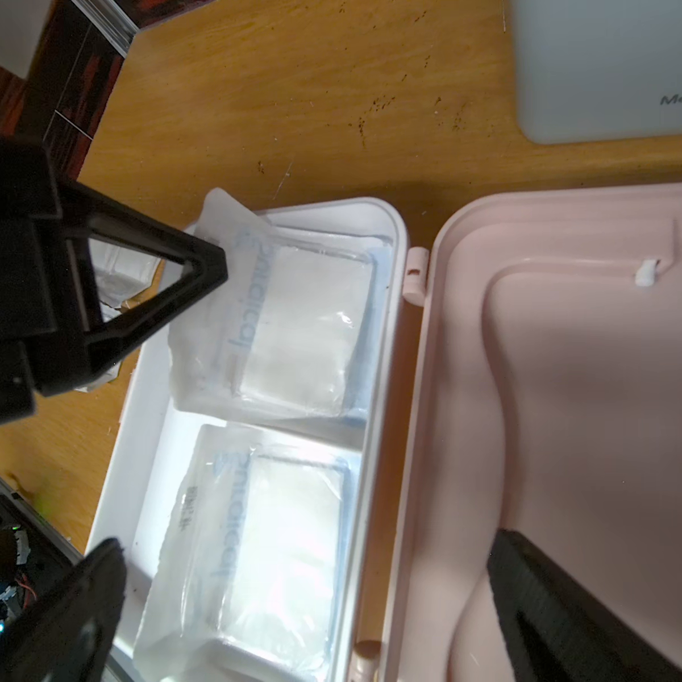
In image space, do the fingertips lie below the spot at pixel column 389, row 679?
No.
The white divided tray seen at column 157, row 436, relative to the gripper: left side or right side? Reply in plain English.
Measured against the claw, the white divided tray seen at column 157, row 436 lies left.
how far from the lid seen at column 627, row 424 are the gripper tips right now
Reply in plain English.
Right now, the lid seen at column 627, row 424 is 13.0 cm from the gripper tips.
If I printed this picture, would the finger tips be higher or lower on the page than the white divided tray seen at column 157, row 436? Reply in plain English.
In the picture, the finger tips appear lower than the white divided tray seen at column 157, row 436.
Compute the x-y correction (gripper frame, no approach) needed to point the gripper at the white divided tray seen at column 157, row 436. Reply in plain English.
The in-plane displacement from the gripper axis to the white divided tray seen at column 157, row 436 amounts to 9.3 cm to the left and 7.1 cm down.
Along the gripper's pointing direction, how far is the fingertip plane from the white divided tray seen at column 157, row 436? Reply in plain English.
The along-axis distance from the fingertips to the white divided tray seen at column 157, row 436 works out to 12.5 cm.
